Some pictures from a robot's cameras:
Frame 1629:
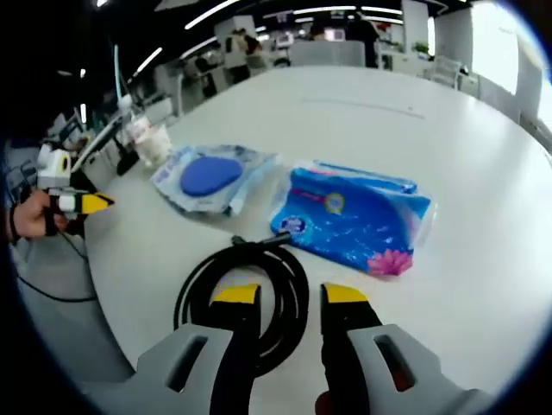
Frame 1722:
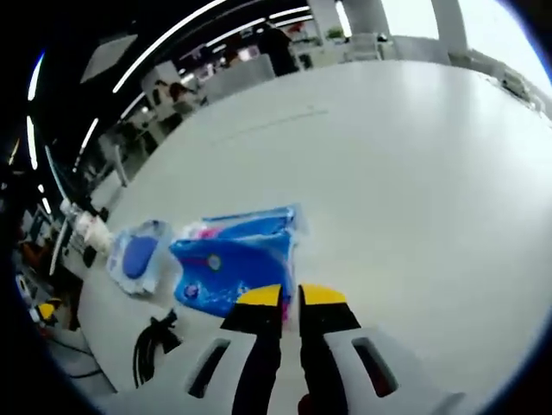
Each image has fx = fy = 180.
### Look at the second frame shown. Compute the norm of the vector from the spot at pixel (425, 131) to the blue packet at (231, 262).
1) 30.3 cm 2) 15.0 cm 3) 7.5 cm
1

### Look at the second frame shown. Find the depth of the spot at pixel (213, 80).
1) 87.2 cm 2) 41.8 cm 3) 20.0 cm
1

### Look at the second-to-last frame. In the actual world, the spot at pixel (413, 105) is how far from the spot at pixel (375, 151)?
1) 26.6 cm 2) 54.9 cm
1

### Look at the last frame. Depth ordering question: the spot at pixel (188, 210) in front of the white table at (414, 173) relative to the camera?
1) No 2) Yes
1

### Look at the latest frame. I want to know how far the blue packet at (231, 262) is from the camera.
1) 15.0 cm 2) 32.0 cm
1

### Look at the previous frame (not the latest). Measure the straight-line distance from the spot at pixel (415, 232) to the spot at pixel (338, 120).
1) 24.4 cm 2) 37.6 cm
1

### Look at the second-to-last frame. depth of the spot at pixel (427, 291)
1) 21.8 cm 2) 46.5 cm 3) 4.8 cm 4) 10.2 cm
4

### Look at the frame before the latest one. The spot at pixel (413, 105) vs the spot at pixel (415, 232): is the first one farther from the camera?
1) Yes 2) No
1

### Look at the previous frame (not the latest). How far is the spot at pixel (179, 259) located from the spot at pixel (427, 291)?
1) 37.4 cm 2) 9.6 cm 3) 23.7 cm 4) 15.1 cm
3

